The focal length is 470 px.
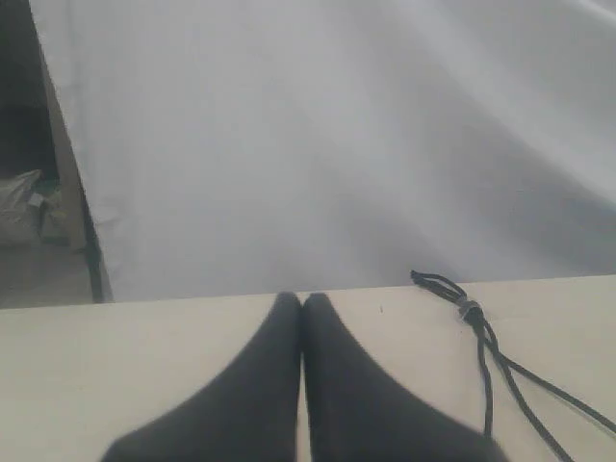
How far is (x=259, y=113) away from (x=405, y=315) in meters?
0.407

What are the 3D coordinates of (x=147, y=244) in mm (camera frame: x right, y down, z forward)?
(-300, 67, 900)

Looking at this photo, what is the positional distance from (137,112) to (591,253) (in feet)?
2.806

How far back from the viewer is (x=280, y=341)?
0.295 feet

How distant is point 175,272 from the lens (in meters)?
0.897

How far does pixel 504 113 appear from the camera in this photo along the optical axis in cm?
81.5

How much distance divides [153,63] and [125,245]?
13.91 inches

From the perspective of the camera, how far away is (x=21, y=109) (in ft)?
7.472

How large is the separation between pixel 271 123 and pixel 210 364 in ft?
1.410

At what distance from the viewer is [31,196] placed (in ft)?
6.922

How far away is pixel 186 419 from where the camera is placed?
0.064m

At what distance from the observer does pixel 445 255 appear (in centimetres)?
86.3

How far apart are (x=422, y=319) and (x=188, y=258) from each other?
1.534 ft

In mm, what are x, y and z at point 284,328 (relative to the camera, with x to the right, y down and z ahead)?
(-4, 24, 96)

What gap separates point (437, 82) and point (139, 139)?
0.518 m

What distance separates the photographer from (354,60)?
2.523 feet

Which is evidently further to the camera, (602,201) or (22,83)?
(22,83)

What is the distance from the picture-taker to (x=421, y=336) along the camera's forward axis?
0.550 m

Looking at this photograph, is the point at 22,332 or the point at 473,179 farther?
the point at 473,179

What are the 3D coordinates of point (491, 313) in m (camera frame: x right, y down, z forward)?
(0.229, 0.128, 0.591)

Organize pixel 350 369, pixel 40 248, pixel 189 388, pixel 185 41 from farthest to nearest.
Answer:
pixel 40 248
pixel 185 41
pixel 189 388
pixel 350 369

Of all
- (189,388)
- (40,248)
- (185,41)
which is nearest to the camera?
(189,388)
